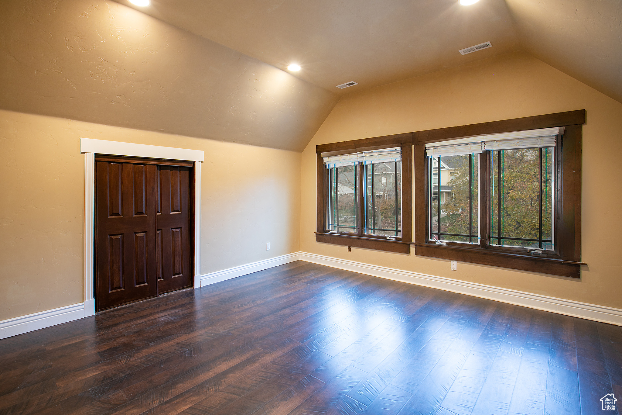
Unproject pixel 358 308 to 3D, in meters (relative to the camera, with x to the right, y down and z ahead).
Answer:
(0.54, 1.16, 3.38)

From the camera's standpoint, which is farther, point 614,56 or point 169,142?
point 169,142

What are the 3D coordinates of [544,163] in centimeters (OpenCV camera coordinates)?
(265, -50, 333)

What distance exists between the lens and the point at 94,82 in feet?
9.53

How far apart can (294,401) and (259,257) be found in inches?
129

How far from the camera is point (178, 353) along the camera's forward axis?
243 cm

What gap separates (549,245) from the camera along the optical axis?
10.9 feet

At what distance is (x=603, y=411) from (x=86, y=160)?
4723 millimetres

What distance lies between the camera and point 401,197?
175 inches

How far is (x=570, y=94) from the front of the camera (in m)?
3.14

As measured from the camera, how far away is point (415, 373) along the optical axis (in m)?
2.15

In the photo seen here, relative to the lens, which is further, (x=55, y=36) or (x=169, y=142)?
(x=169, y=142)

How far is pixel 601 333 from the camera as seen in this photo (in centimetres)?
276

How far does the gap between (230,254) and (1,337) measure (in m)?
2.50

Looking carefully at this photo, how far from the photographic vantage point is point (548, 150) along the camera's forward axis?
3.31m

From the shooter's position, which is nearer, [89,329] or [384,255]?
[89,329]

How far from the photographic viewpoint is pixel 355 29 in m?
2.92

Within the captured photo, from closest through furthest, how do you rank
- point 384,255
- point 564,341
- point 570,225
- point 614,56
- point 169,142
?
1. point 614,56
2. point 564,341
3. point 570,225
4. point 169,142
5. point 384,255

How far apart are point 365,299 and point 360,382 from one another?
165 cm

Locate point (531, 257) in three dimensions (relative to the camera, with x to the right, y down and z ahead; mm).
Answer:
(2507, 563, 3336)

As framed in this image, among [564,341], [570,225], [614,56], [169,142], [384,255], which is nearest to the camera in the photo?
[614,56]

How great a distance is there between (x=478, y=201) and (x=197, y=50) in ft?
12.4

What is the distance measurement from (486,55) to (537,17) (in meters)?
1.15
